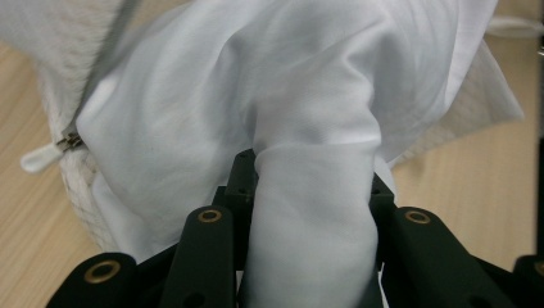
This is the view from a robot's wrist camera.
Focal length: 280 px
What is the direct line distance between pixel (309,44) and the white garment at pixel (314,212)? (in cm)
about 5.8 centimeters

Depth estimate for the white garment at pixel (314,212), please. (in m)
about 0.069 meters

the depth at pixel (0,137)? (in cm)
about 19.6 centimeters

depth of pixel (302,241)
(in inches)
about 2.6 inches

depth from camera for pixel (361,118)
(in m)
about 0.078 meters

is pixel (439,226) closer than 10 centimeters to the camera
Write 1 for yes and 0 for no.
1

